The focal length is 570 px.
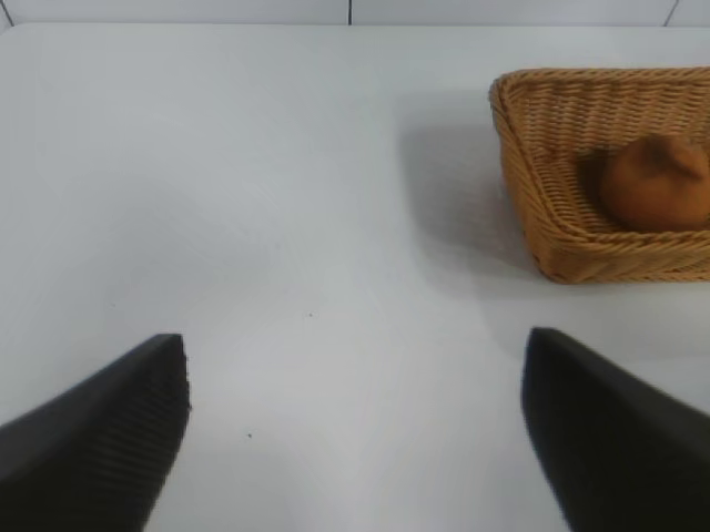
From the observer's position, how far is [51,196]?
1.592ft

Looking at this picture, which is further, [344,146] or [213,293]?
[344,146]

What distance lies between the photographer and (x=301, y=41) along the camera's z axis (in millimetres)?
658

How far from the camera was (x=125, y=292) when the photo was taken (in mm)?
426

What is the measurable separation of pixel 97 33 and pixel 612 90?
543 millimetres

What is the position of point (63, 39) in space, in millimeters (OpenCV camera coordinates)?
(-328, -233, 635)

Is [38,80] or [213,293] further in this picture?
[38,80]

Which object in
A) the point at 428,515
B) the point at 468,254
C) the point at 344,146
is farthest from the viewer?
the point at 344,146

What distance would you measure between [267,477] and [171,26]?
0.533 m

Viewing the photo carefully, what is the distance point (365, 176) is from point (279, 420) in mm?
241

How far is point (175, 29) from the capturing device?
0.660 m

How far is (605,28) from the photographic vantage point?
0.712 metres

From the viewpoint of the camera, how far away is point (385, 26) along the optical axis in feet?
2.255

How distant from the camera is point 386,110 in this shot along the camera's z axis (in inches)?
23.03

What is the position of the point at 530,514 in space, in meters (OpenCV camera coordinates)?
(0.098, 0.153, 0.335)

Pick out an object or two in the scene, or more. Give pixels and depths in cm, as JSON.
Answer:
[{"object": "orange", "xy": [657, 183], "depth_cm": 43.8}, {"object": "basket", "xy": [554, 237], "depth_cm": 38.2}]

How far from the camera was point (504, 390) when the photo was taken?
1.271 ft

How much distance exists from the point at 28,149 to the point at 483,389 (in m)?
0.446
